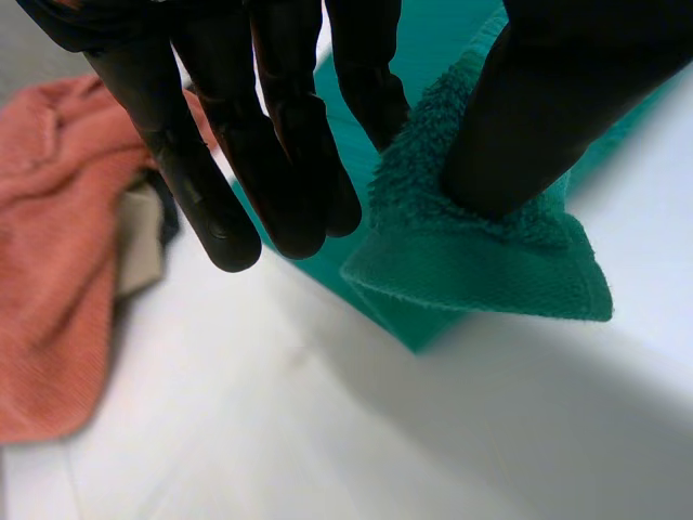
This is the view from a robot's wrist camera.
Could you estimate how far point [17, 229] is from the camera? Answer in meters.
0.339 m

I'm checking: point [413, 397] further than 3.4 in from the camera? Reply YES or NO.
YES

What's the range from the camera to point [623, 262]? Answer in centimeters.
19.8 cm

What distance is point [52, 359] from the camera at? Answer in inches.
12.0 in

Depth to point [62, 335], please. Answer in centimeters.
31.0 cm

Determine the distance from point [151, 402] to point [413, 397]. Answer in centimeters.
19.0 cm

